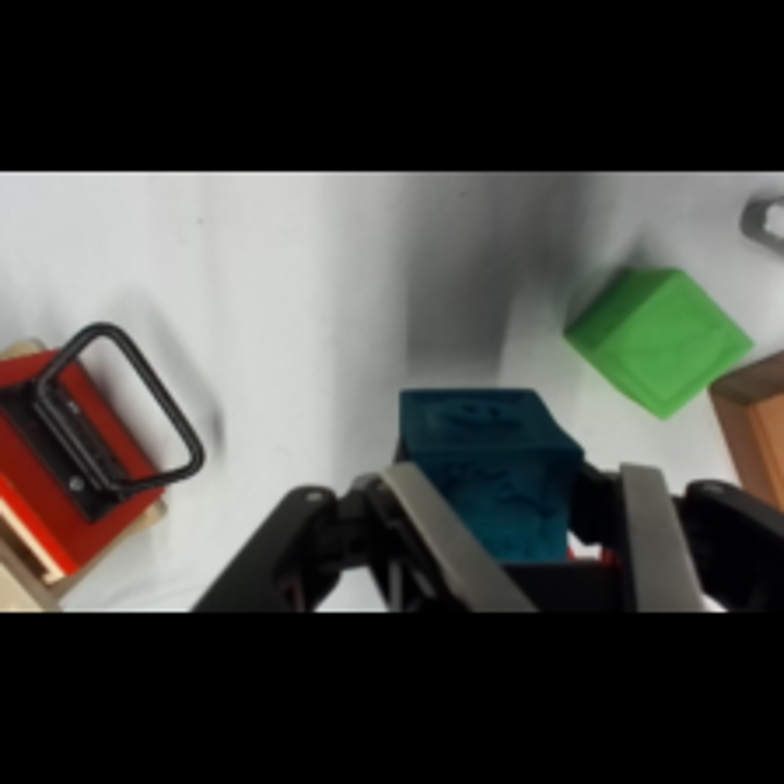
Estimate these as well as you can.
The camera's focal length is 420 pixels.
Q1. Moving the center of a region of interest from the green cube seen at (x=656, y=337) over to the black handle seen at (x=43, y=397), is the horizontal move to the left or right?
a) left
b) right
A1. a

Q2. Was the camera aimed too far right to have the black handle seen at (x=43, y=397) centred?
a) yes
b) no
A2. a

